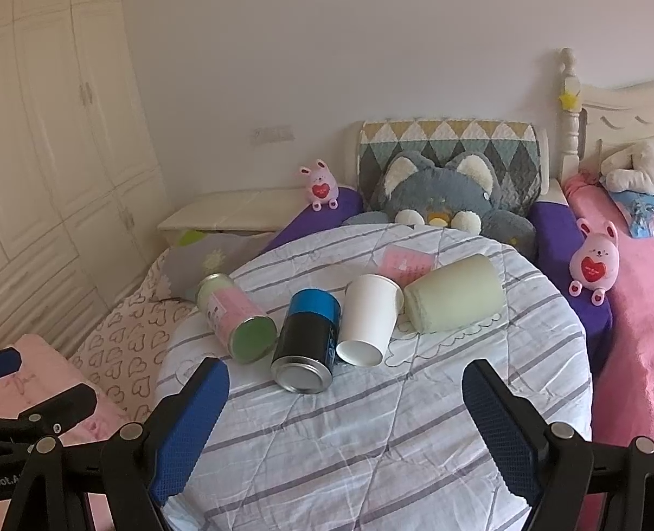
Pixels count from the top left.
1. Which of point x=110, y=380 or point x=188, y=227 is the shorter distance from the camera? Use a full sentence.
In this photo, of point x=110, y=380 and point x=188, y=227, the one closer to the camera is point x=110, y=380.
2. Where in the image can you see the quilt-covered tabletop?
x=404, y=472
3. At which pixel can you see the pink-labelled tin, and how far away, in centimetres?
x=237, y=317, 38 centimeters
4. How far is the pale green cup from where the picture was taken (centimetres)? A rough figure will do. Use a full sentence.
The estimated depth of the pale green cup from the camera is 36 centimeters.
